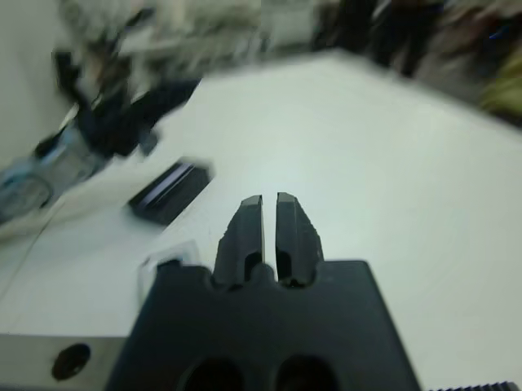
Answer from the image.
How long does the lid near (169,191) measure from end to end?
Options: 12cm | 17cm
12cm
